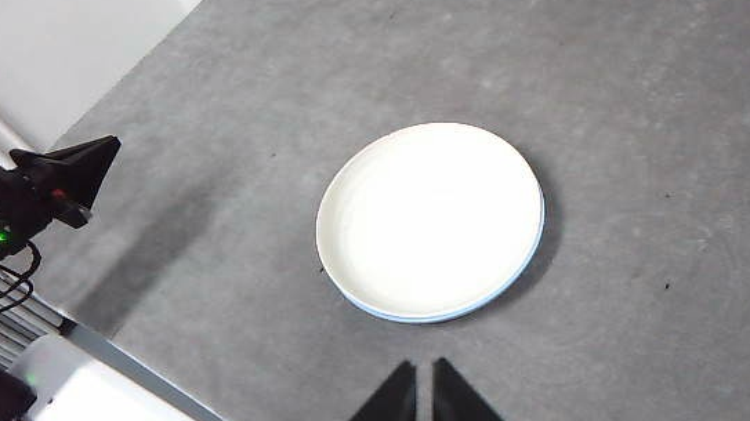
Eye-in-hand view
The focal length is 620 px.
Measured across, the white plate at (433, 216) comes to 19.6 cm.
